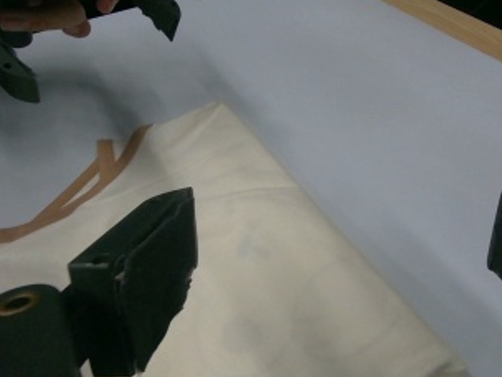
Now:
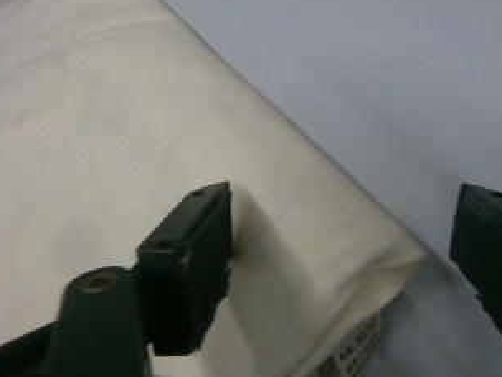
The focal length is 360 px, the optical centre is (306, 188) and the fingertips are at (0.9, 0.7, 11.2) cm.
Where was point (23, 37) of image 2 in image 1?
[195, 180]
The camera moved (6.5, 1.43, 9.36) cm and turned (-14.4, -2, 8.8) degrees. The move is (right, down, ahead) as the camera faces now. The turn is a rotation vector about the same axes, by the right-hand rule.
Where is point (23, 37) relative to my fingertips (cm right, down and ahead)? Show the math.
Match in image 1: (195, 180)
Lens distortion: small
Without the rotation = (195, 180) rotated by (14.4, 2, -8.8) degrees = (198, 105)
Parallax in x = 198 - 23 = 175 px
Pixels from centre = 198 - 306 = -108 px
Depth = (focal length × move right - pixels from centre × move ahead) / parallax = (360 × 6.5 - (-108) × 9.36) / 175 = (2340 - (-1010.88)) / 175 = 3350.88 / 175 = 19.1 cm
Right of the camera ≈ -15.2 cm
Down from the camera ≈ -8.1 cm
Offset = (right, down, depth) - fingertips = (-15.2, -8.1, 19.1) - (0.9, 0.7, 11.2) = (-16.1, -8.8, 7.9) cm
If I closed now, would that point be between the fingertips? no
